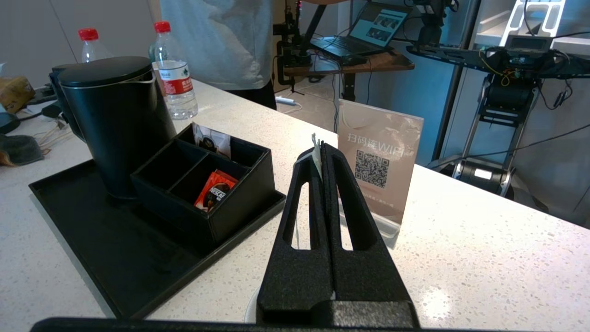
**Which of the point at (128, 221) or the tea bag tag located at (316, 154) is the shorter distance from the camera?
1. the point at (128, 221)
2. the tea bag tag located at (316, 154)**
2

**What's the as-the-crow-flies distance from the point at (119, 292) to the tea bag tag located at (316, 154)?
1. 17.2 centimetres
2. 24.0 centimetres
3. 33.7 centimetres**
3

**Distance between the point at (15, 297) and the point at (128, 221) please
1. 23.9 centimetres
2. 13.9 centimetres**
2

